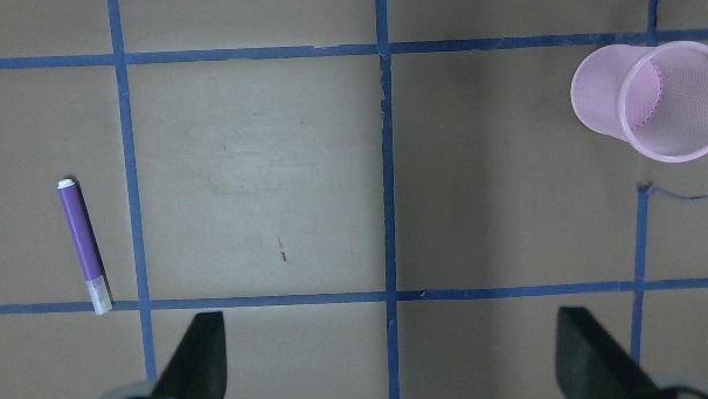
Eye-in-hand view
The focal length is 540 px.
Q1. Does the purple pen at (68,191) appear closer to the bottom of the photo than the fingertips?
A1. No.

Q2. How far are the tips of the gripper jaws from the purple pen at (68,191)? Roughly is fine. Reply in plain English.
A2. The distance from the fingertips to the purple pen at (68,191) is 17 inches.

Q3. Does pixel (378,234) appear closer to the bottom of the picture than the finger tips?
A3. No.

